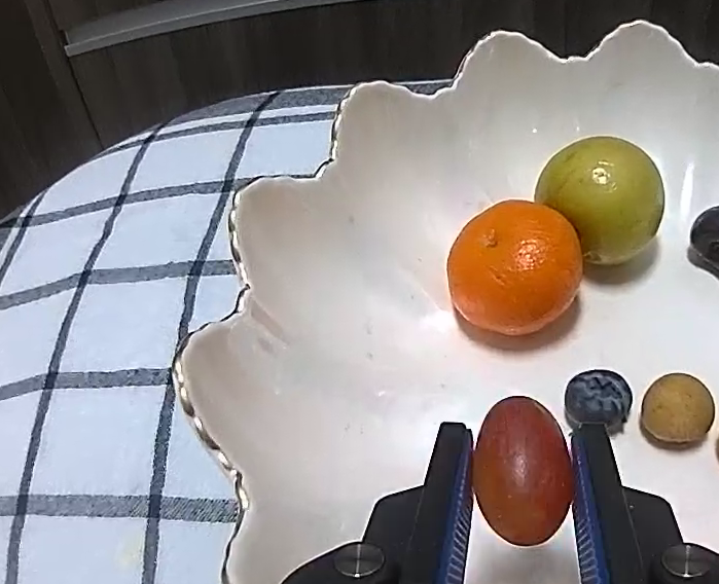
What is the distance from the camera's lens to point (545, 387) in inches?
7.87

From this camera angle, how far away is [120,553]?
191mm

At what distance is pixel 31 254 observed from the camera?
11.60 inches

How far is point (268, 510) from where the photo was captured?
0.462ft

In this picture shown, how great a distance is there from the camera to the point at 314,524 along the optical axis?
0.151 meters

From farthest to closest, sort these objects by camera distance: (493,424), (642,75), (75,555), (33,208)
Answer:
(33,208) → (642,75) → (75,555) → (493,424)

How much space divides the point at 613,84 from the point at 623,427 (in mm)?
141

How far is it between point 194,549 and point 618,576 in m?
0.154

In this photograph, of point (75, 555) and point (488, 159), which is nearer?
point (75, 555)

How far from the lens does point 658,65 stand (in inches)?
9.02

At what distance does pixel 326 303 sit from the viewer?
205 mm

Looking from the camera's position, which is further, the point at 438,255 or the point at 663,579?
the point at 438,255

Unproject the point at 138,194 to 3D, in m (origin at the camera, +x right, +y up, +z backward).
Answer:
(-0.116, 0.048, -0.310)

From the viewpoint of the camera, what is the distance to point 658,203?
20.3cm

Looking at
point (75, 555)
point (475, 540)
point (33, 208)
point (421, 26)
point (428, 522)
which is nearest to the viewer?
point (428, 522)

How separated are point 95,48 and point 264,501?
2.224 ft

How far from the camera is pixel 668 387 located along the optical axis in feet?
0.560

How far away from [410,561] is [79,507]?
16.9 cm

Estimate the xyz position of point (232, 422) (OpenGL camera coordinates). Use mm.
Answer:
(-32, -32, -153)

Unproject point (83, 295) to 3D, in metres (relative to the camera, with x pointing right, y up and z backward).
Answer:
(-0.127, -0.002, -0.270)

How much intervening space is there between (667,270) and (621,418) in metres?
0.074

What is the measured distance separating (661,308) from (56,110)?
0.754m
